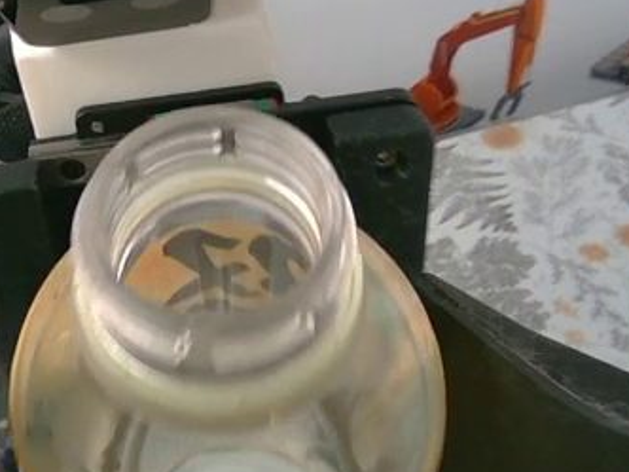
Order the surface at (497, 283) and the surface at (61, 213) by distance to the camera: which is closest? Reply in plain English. The surface at (61, 213), it seems.
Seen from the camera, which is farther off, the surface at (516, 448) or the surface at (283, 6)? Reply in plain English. the surface at (283, 6)
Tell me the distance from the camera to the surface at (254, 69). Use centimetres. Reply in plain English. It's roughly 17.1 cm from the lens.
